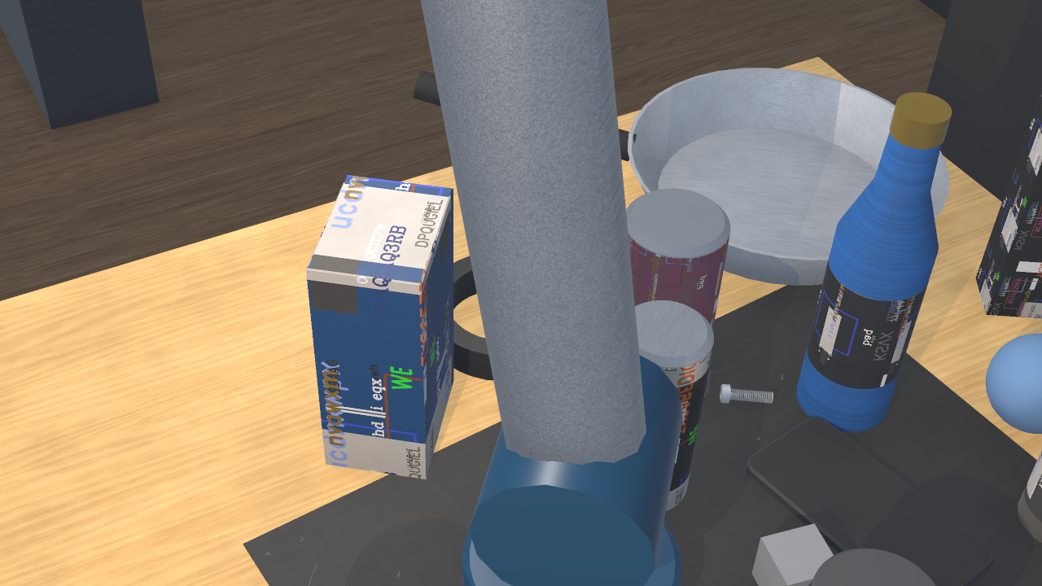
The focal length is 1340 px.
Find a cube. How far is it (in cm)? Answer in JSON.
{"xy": [790, 557], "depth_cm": 74.9}
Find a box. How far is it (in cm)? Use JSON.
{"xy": [383, 324], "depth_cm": 74.0}
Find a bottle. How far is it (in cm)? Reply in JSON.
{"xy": [877, 276], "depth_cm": 77.7}
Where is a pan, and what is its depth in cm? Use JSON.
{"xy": [763, 159], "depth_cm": 107.3}
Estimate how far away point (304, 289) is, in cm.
95.0
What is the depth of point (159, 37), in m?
2.498
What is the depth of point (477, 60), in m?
0.500
